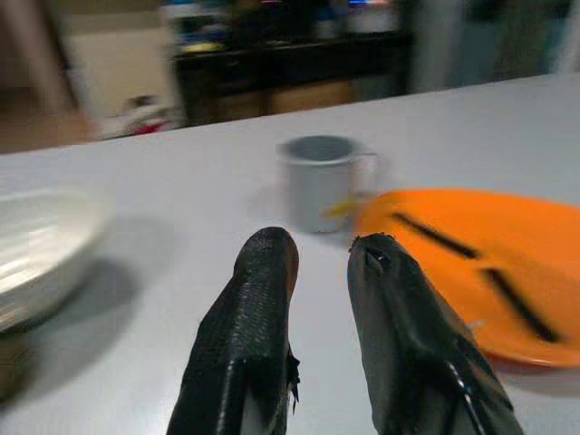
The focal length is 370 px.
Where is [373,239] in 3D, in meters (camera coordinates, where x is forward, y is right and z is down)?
(0.091, 0.020, 0.005)

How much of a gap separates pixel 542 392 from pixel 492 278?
0.095m

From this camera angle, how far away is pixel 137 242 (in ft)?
1.317

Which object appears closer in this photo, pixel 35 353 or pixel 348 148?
pixel 35 353

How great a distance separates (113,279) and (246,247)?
31.3 centimetres

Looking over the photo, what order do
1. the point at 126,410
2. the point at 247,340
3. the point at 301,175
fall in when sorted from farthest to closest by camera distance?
1. the point at 301,175
2. the point at 126,410
3. the point at 247,340

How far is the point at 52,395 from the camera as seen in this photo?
25.3 cm

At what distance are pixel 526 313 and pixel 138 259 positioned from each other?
0.348m

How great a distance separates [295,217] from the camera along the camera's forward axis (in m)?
0.374

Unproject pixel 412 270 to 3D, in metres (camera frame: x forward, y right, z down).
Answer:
(0.075, 0.024, 0.011)

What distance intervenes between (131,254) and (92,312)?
0.264ft

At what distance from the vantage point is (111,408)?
0.797 ft

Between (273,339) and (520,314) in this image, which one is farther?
(520,314)

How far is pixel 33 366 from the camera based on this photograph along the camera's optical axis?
272mm

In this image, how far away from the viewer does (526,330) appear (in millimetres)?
259

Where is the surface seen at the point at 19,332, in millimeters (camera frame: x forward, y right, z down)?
(291, -216, 90)

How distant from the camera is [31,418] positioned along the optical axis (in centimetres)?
24.1

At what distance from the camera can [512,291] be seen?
29.0 cm

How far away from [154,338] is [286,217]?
0.189 metres

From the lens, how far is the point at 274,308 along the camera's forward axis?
66 millimetres

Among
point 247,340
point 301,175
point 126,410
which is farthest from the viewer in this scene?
point 301,175

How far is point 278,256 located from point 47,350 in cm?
29.0

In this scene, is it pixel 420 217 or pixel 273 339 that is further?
pixel 420 217
